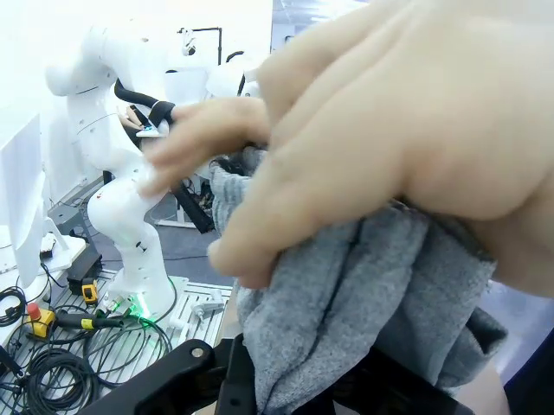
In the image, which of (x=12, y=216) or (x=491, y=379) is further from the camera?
(x=12, y=216)

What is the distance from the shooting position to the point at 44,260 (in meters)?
0.83

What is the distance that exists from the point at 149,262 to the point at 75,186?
9.615 ft

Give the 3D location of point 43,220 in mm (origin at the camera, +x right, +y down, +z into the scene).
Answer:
(-739, 14, 797)

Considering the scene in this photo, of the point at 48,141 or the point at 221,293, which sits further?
the point at 48,141

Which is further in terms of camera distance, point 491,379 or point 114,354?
point 114,354

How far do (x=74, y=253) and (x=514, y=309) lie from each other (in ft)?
8.89

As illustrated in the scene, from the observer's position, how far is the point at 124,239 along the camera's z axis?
65.2cm

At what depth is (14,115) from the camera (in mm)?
1818

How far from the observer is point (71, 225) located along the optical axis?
1875 millimetres

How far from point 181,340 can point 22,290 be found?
53.4cm

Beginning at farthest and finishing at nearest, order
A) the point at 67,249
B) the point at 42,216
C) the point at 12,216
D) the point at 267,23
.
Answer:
the point at 267,23 > the point at 67,249 > the point at 42,216 > the point at 12,216

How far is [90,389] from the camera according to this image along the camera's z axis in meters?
0.54

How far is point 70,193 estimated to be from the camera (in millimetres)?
2837

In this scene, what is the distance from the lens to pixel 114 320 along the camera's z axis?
0.69 m

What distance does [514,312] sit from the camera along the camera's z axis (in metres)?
1.79

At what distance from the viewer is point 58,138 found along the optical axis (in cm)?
249.1

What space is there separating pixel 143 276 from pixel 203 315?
0.661ft

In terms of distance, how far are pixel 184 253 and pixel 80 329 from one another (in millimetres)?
1810

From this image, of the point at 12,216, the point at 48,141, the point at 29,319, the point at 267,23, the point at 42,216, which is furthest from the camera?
the point at 267,23

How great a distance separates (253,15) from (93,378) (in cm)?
419.3

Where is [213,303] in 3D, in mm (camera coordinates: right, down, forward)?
(-179, 244, 841)

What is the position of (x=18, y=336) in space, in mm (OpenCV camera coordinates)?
(-709, 332, 597)
